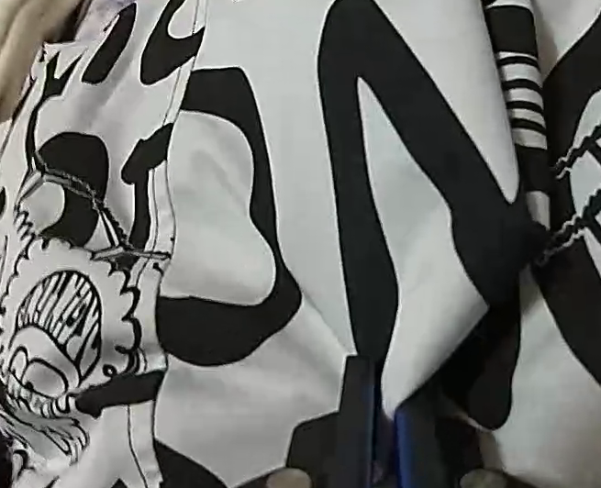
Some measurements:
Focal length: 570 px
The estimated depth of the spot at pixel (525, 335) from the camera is 10.1 cm.
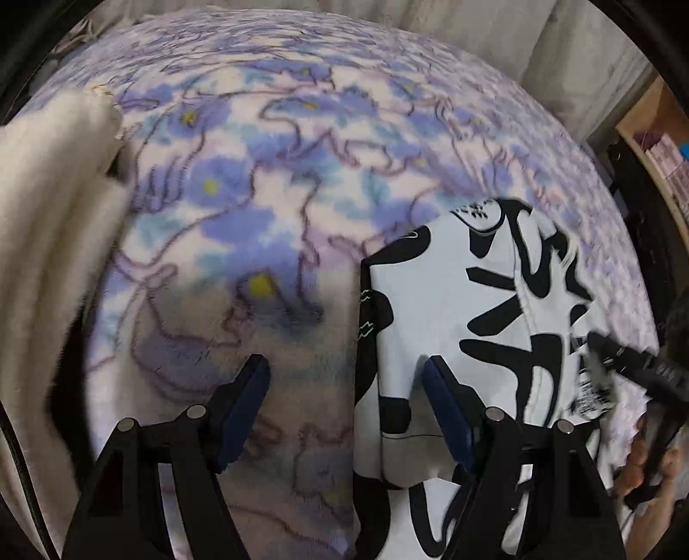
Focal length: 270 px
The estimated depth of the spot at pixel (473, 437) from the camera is 6.4 cm.
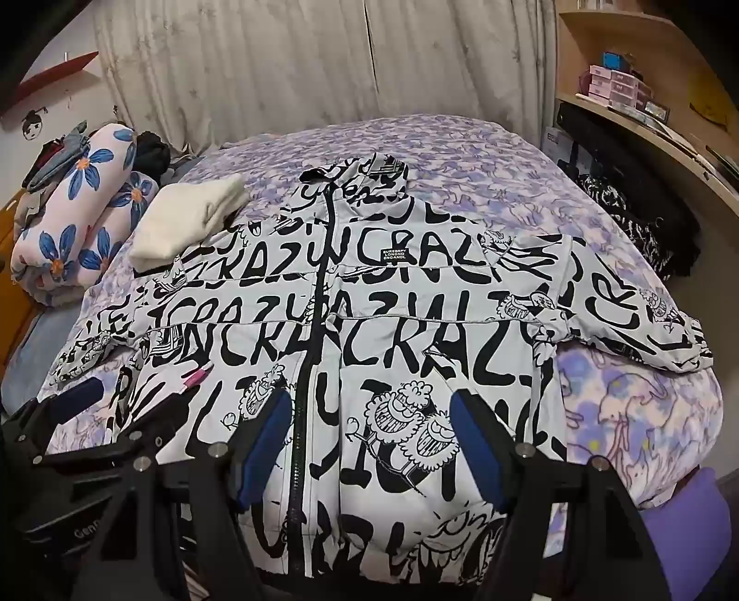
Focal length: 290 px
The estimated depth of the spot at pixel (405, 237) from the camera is 46.4 cm.
